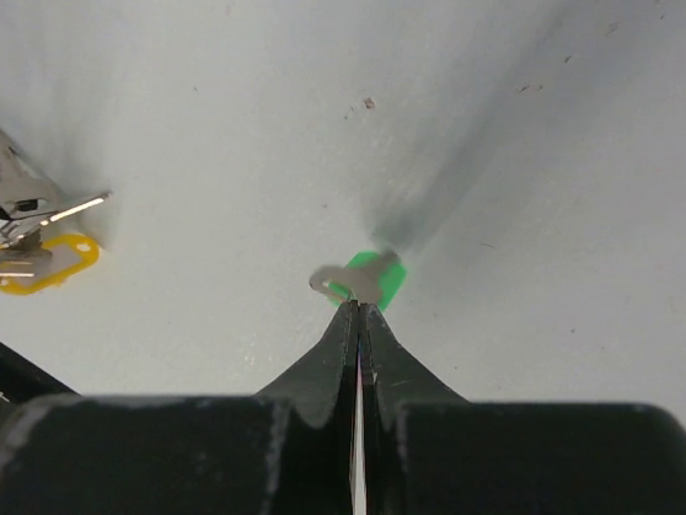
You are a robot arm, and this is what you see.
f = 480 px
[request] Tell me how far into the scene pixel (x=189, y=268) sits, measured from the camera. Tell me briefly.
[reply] From where the picture was taken, pixel (x=189, y=268) is about 0.242 metres away.
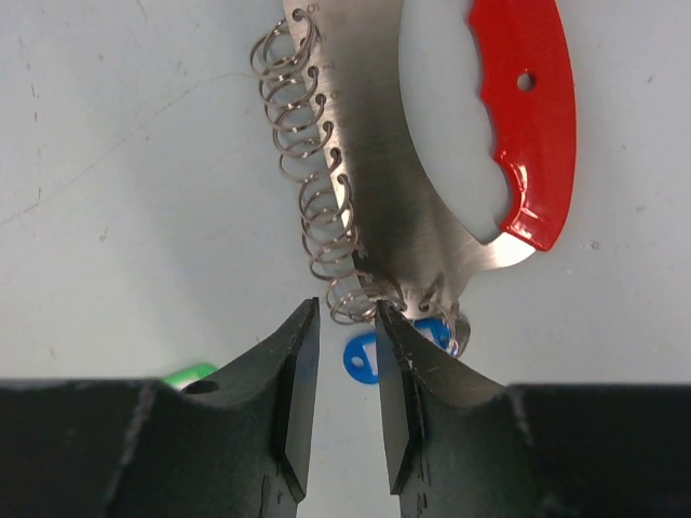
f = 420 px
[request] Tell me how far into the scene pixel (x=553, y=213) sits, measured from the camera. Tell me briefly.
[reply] From where the picture was taken, pixel (x=553, y=213) is about 0.155 metres away.
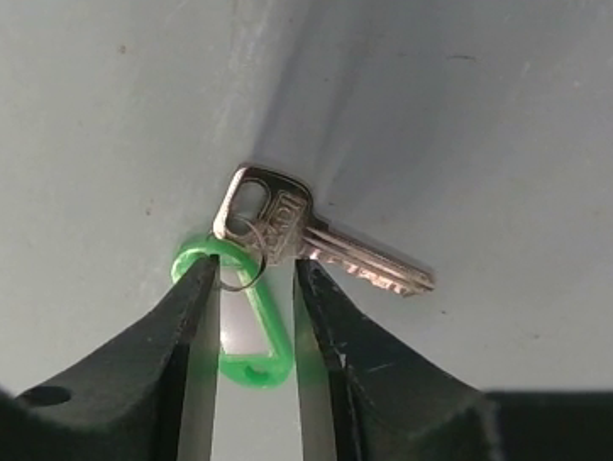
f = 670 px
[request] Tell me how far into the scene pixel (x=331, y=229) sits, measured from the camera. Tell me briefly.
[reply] From where the picture was taken, pixel (x=331, y=229) is about 0.157 metres away.
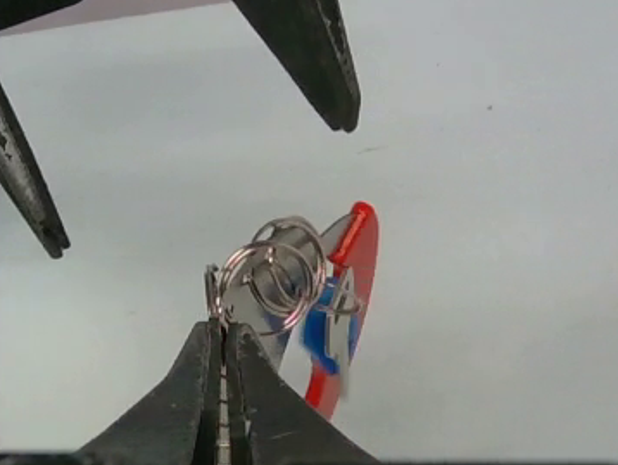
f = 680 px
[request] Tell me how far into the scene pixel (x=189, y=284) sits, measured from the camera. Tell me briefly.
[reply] From where the picture was taken, pixel (x=189, y=284) is about 0.477 metres away.
